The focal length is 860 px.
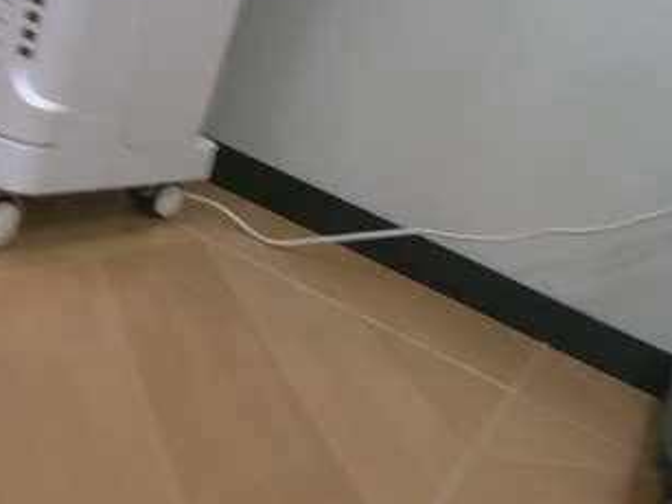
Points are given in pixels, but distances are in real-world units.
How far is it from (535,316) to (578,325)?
0.057m

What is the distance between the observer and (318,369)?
77.1cm

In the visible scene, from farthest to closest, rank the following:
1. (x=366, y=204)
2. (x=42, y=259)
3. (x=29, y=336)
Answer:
1. (x=366, y=204)
2. (x=42, y=259)
3. (x=29, y=336)

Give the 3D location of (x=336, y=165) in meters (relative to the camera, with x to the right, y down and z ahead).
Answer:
(0.002, -0.114, 1.194)

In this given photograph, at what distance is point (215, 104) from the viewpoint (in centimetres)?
125.0

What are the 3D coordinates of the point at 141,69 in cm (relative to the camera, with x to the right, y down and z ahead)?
(-17.5, -16.3, 82.1)

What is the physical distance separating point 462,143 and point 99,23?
526 millimetres

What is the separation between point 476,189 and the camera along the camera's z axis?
112.5cm

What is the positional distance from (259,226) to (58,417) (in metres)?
0.607

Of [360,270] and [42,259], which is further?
[360,270]

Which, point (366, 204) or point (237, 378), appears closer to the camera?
point (237, 378)

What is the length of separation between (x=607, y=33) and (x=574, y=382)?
0.420 metres

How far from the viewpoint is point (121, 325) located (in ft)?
2.338

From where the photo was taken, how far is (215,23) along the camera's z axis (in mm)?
913

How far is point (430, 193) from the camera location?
115.0 cm

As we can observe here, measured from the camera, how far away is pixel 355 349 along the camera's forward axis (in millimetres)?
850

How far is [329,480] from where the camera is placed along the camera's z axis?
59.3 centimetres

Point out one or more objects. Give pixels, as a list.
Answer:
- white cord (441,233)
